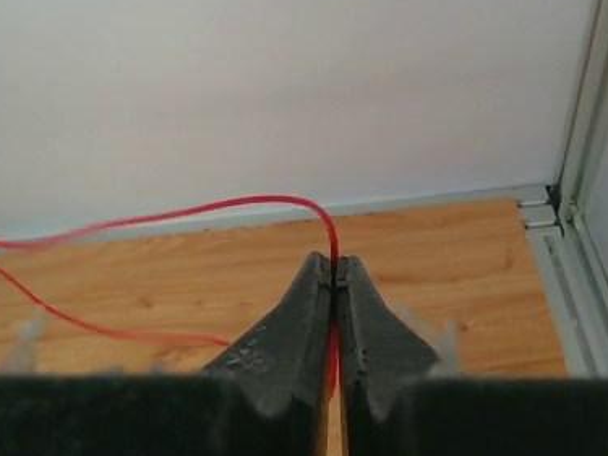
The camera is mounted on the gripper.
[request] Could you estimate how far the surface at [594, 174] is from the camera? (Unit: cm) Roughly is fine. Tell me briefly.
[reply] 64 cm from the camera.
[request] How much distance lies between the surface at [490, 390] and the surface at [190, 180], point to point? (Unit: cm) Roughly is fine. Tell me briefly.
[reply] approx 67 cm
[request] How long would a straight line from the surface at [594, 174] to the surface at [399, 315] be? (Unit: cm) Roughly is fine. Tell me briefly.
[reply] 26 cm
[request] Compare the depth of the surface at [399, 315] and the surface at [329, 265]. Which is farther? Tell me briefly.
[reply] The surface at [399, 315] lies farther out.
